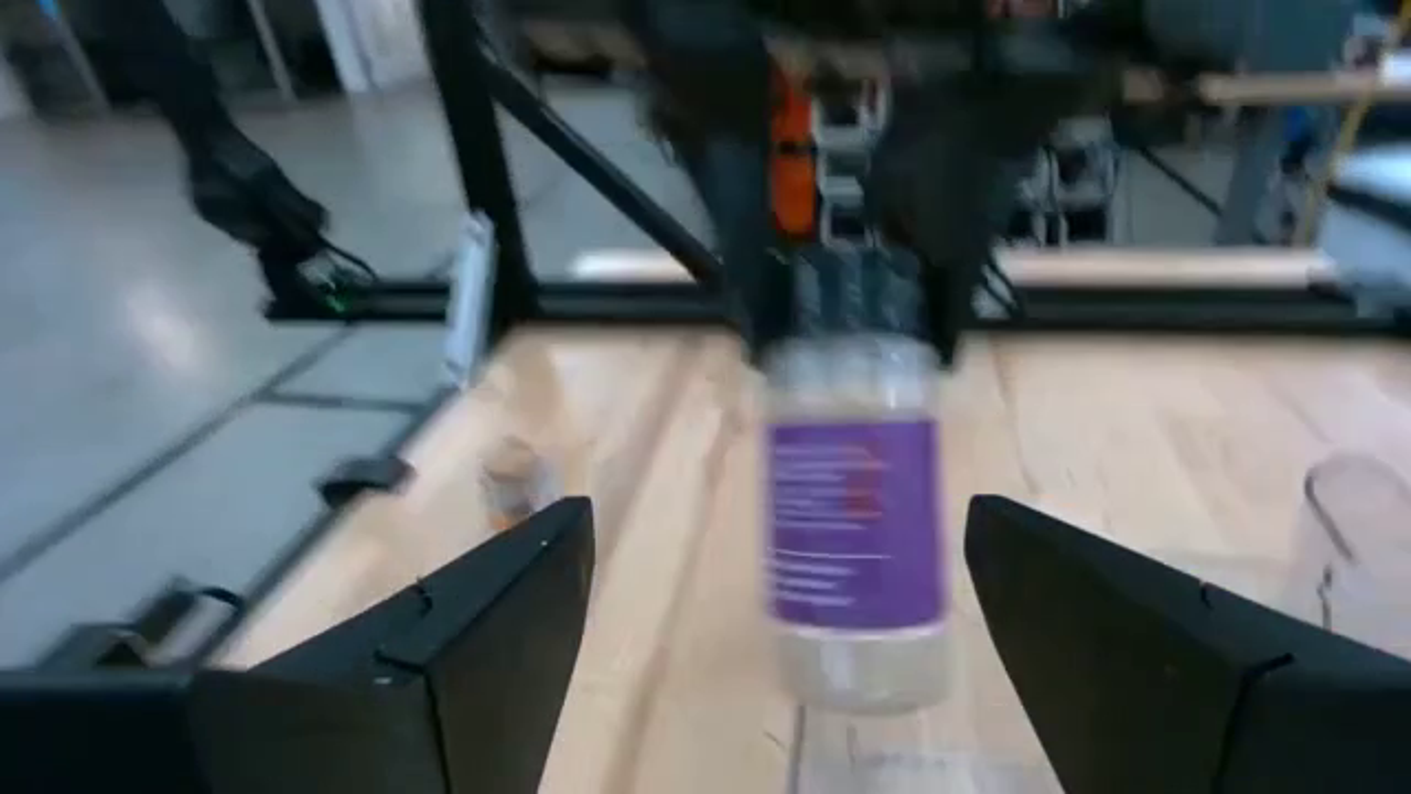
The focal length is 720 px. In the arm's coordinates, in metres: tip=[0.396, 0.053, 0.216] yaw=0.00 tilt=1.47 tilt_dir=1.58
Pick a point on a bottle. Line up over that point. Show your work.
Bottle: pixel (852, 526)
Going straight down, the gripper lands: below the image
Error right in the image ≈ 0.020 m
Error up in the image ≈ 0.048 m
Image right, in the arm's axes = (cos(yaw), sin(yaw)) = (cos(0.00), sin(0.00)) = (1.000, 0.000)
Image up, in the arm's axes = (-sin(yaw), cos(yaw)) = (0.000, 1.000)
Move = error right × image right + error up × image up = 0.020 × (1.000, 0.000) + 0.048 × (0.000, 1.000) = (0.020, 0.048) m
Target = tip + move = (0.396, 0.053) + (0.020, 0.048) = (0.416, 0.101) m
Length of the move = √(0.020² + 0.048²) = 0.052 m
Lined up already (within 0.02 m)? 0.052 ≥ 0.02, so no
